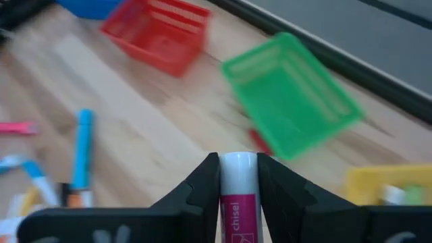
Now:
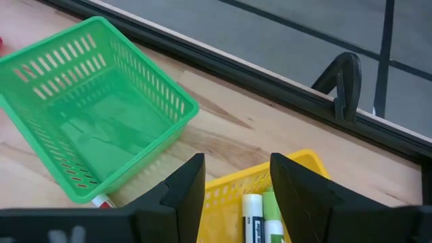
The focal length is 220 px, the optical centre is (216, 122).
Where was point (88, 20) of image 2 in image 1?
[280, 34]
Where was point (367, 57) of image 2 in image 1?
out of view
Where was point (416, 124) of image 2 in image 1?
out of view
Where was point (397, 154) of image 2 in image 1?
out of view
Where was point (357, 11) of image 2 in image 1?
out of view
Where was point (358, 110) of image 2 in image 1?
out of view
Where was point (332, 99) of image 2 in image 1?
out of view
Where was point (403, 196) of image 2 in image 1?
out of view
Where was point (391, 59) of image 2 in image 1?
out of view
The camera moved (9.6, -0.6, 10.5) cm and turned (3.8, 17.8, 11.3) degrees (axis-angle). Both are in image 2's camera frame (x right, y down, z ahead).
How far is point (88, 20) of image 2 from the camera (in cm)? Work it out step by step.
Same point in image 1: (280, 34)
Lens distortion: small
Corrected for the turn = (280, 34) rotated by (-3.8, -17.8, -11.3) degrees = (194, 49)
Disparity in x = 194 - 88 = 106 px
Pixels from centre = 194 - 216 = -22 px
Depth = (focal length × move right - pixels from centre × move ahead) / disparity = (220 × 9.6 - (-22) × 10.5) / 106 = (2112 - (-231)) / 106 = 2343 / 106 = 22.1 cm
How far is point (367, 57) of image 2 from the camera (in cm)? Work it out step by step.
Same point in image 1: out of view, so can't triangulate
Depth by eye ≈ 161.3 cm
